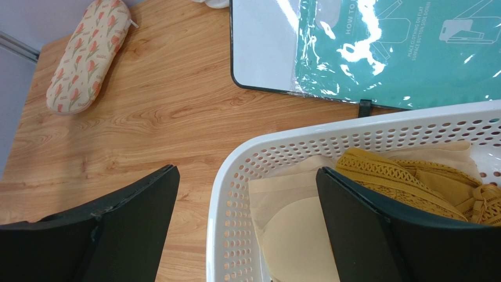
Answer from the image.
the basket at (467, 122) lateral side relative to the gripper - Right.
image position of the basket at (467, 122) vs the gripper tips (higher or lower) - Higher.
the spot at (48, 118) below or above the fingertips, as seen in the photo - Above.
